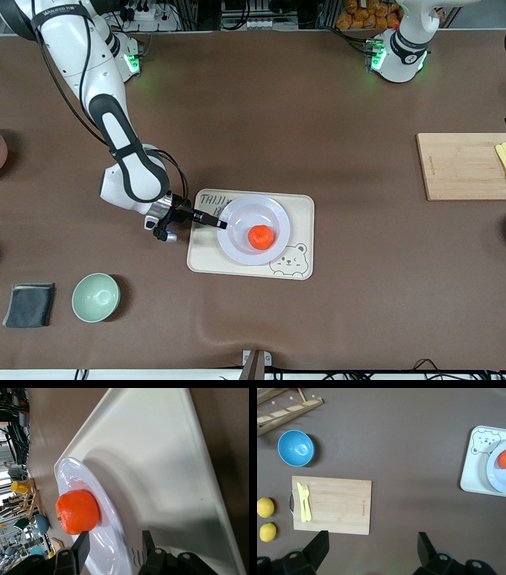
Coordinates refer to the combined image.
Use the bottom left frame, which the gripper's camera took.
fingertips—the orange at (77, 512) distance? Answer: 8.4 cm
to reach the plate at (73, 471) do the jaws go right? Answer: No
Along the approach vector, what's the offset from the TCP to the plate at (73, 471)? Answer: 7.0 cm
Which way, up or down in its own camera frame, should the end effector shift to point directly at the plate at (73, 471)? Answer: Up
